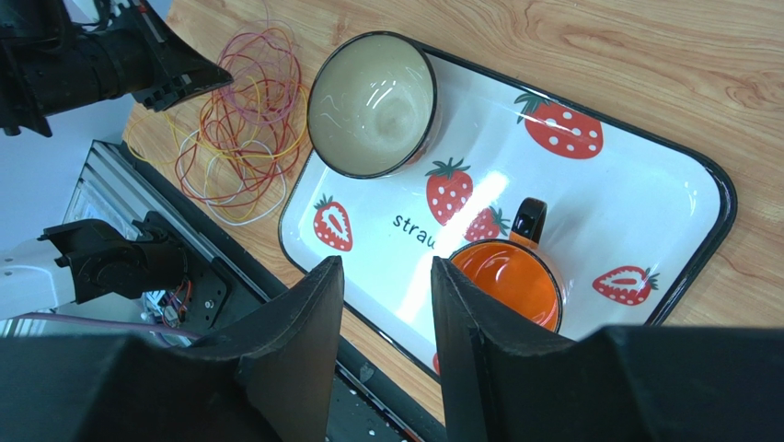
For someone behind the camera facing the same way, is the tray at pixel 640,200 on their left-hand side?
no
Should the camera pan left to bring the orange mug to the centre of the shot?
no
